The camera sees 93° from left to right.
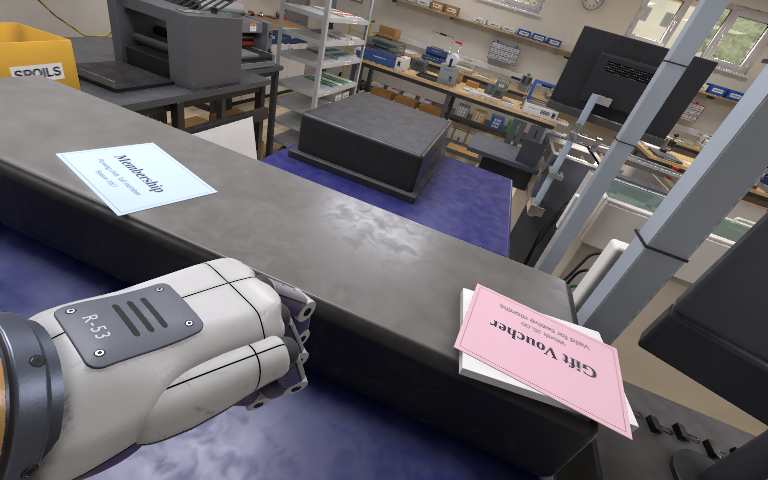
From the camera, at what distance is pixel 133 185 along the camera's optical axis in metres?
0.57

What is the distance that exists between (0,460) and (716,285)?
0.89 metres

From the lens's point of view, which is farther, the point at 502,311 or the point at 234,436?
the point at 502,311

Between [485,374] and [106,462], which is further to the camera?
[485,374]

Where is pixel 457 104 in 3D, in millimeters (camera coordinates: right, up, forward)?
(1317, 2428, 6522)

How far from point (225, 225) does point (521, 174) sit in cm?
238.8

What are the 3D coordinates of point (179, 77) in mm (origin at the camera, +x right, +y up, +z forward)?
(-930, 739, 1655)

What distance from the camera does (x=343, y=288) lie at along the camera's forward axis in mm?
496

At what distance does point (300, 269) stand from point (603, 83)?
2.04 metres

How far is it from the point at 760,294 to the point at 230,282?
0.83m

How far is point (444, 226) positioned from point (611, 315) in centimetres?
54.2

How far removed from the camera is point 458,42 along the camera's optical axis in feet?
19.08

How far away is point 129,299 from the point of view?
149 millimetres

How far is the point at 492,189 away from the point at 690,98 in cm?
114.5

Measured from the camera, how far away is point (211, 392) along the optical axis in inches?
5.57

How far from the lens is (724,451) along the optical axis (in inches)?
30.72

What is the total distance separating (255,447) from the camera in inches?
17.18

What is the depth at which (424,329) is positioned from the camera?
18.54 inches

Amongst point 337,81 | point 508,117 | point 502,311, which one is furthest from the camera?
point 508,117

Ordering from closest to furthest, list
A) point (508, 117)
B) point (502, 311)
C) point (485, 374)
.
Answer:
point (485, 374), point (502, 311), point (508, 117)

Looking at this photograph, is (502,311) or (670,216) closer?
(502,311)

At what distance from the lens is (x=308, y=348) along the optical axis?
506 mm

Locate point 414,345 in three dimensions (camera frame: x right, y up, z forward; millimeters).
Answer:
(38, -131, 454)
